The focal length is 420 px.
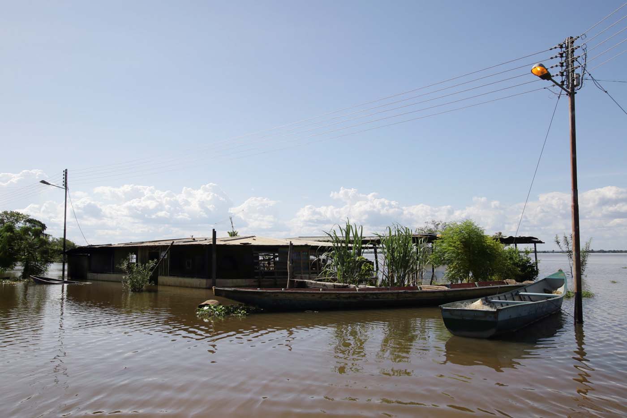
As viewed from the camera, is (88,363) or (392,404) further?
(88,363)

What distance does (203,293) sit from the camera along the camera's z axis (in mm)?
19062

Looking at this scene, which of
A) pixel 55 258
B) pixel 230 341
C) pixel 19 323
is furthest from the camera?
pixel 55 258

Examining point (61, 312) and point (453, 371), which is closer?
point (453, 371)

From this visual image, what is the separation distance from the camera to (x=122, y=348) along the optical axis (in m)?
8.35

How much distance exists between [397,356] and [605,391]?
320 centimetres

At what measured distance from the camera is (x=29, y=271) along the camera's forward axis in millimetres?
28922

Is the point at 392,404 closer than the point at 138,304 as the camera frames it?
Yes

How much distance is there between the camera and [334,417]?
508 centimetres

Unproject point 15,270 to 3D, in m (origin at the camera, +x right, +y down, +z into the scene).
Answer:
(-28.14, 5.86, 39.44)

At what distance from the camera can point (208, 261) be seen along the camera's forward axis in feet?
76.8

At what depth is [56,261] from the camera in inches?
1297

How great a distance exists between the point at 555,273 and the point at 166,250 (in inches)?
725

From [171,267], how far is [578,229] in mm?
21303

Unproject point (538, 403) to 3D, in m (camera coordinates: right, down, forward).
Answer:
(2.97, 2.57, 5.51)

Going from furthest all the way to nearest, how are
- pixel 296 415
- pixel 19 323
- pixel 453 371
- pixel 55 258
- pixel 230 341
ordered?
1. pixel 55 258
2. pixel 19 323
3. pixel 230 341
4. pixel 453 371
5. pixel 296 415

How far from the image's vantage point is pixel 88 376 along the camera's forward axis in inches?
259

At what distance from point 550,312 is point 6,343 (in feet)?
43.3

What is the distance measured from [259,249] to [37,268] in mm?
18282

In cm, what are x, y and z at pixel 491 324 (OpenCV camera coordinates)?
(377, 245, 884)

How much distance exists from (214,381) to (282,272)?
15773 mm

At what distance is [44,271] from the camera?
98.1ft

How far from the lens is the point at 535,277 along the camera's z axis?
74.2 ft
